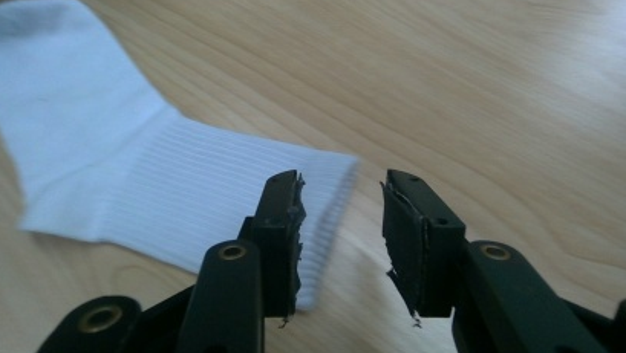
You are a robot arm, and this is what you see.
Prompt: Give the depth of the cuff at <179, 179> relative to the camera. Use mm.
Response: It's roughly 162 mm from the lens.

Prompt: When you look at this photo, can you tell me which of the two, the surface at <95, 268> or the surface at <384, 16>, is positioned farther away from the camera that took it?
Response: It would be the surface at <384, 16>.

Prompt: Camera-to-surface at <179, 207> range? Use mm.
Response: About 156 mm from the camera.

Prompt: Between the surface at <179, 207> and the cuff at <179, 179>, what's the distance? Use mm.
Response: That's roughly 15 mm.

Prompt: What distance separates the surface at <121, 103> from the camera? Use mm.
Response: Estimated at 193 mm.

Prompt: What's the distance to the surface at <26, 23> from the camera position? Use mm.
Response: The surface at <26, 23> sits about 223 mm away.

